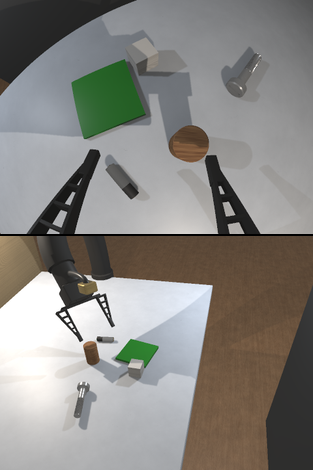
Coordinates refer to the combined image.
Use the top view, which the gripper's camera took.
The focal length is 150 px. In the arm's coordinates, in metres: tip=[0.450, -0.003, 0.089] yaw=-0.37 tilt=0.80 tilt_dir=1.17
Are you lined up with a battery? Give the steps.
Battery: pixel (122, 181)
Spot straight below the gripper: (153, 154)
Error right in the picture ≈ -0.037 m
Error up in the picture ≈ -0.036 m
Picture right, in the arm's axes = (cos(yaw), sin(yaw)) = (cos(-0.37), sin(-0.37)) = (0.932, -0.362)
Picture up, in the arm's axes = (-sin(yaw), cos(yaw)) = (0.362, 0.932)
Move = error right × picture right + error up × picture up = -0.037 × (0.932, -0.362) + (-0.036) × (0.362, 0.932) = (-0.048, -0.020) m
New position = tip + move = (0.450, -0.003) + (-0.048, -0.020) = (0.402, -0.023) m
Length of the move = √((-0.048)² + (-0.020)²) = 0.052 m
Lined up (within 0.02 m)? 0.052 ≥ 0.02, so no
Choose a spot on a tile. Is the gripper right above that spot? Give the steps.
Tile: pixel (106, 99)
Spot straight below the gripper: (153, 154)
Error right in the picture ≈ -0.069 m
Error up in the picture ≈ 0.069 m
Picture right, in the arm's axes = (cos(yaw), sin(yaw)) = (cos(-0.37), sin(-0.37)) = (0.932, -0.362)
Picture up, in the arm's axes = (-sin(yaw), cos(yaw)) = (0.362, 0.932)
Move = error right × picture right + error up × picture up = -0.069 × (0.932, -0.362) + 0.069 × (0.362, 0.932) = (-0.039, 0.089) m
New position = tip + move = (0.450, -0.003) + (-0.039, 0.089) = (0.411, 0.086) m
Length of the move = √((-0.039)² + 0.089²) = 0.097 m
Lined up (within 0.02 m)? 0.097 ≥ 0.02, so no
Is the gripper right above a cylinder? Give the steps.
Cylinder: pixel (189, 143)
Spot straight below the gripper: (153, 154)
Error right in the picture ≈ 0.034 m
Error up in the picture ≈ 0.013 m
Picture right, in the arm's axes = (cos(yaw), sin(yaw)) = (cos(-0.37), sin(-0.37)) = (0.932, -0.362)
Picture up, in the arm's axes = (-sin(yaw), cos(yaw)) = (0.362, 0.932)
Move = error right × picture right + error up × picture up = 0.034 × (0.932, -0.362) + 0.013 × (0.362, 0.932) = (0.036, 0.000) m
New position = tip + move = (0.450, -0.003) + (0.036, 0.000) = (0.486, -0.003) m
Length of the move = √(0.036² + 0.000²) = 0.036 m
Lined up (within 0.02 m)? 0.036 ≥ 0.02, so no
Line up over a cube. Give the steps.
Cube: pixel (142, 56)
Spot straight below the gripper: (153, 154)
Error right in the picture ≈ -0.021 m
Error up in the picture ≈ 0.123 m
Picture right, in the arm's axes = (cos(yaw), sin(yaw)) = (cos(-0.37), sin(-0.37)) = (0.932, -0.362)
Picture up, in the arm's axes = (-sin(yaw), cos(yaw)) = (0.362, 0.932)
Move = error right × picture right + error up × picture up = -0.021 × (0.932, -0.362) + 0.123 × (0.362, 0.932) = (0.025, 0.122) m
New position = tip + move = (0.450, -0.003) + (0.025, 0.122) = (0.475, 0.119) m
Length of the move = √(0.025² + 0.122²) = 0.125 m
Lined up before the move (within 0.02 m)? 0.125 ≥ 0.02, so no
